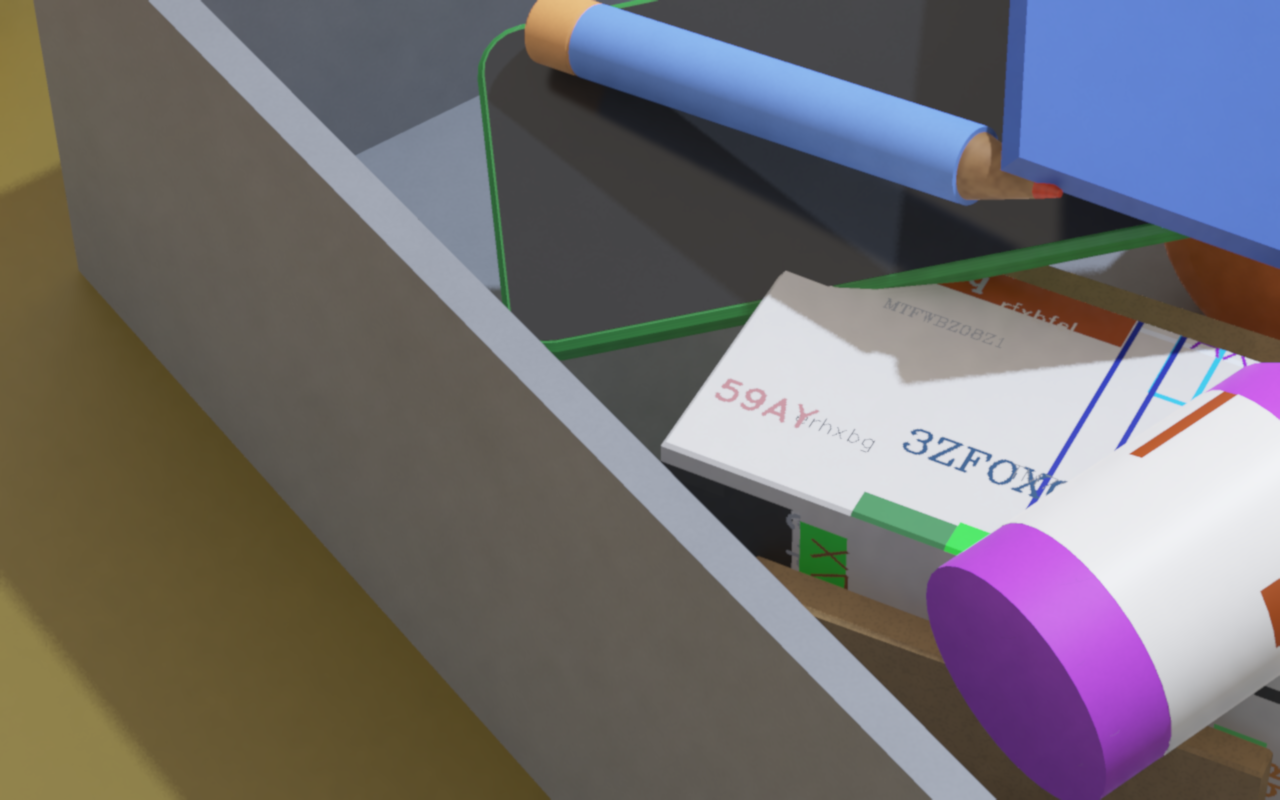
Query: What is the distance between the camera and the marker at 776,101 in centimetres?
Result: 76.1cm
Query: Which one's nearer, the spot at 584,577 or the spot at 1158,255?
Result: The spot at 584,577
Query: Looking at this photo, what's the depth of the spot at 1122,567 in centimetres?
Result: 66.5cm
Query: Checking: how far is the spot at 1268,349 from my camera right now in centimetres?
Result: 79.5cm
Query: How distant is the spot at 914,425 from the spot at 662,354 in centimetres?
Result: 11.6cm
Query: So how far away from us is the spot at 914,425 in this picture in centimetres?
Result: 75.0cm
